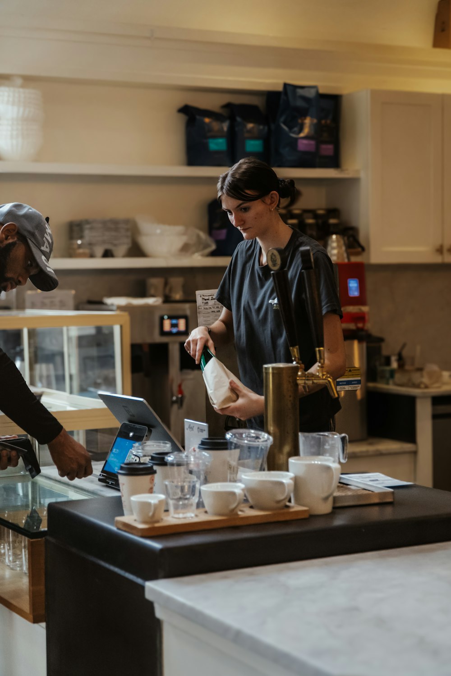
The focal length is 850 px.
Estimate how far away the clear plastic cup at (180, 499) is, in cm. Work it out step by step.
Endpoints: (189, 475), (189, 517)
Actual span ≈ 7.5 cm
Span in the image = 517 - 475 = 42 px
Distance from the camera = focal length * actual span / span in the image = 850 * 7.5 / 42 = 151.8 cm
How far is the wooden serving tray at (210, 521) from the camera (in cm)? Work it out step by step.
Endpoints: (116, 527), (308, 509)
Actual span ≈ 33.7 cm
Span in the image = sqrt((308 - 116)^2 + (527 - 509)^2) = 193 px
Distance from the camera = focal length * actual span / span in the image = 850 * 33.7 / 193 = 148.4 cm
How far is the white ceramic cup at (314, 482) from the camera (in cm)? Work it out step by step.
Endpoints: (314, 456), (314, 515)
Actual span ≈ 11.0 cm
Span in the image = 515 - 456 = 59 px
Distance from the camera = focal length * actual span / span in the image = 850 * 11.0 / 59 = 158.5 cm
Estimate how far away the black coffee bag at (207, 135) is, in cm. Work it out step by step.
Endpoints: (203, 108), (203, 166)
Actual span ≈ 30.5 cm
Span in the image = 166 - 108 = 58 px
Distance from the camera = focal length * actual span / span in the image = 850 * 30.5 / 58 = 447.0 cm
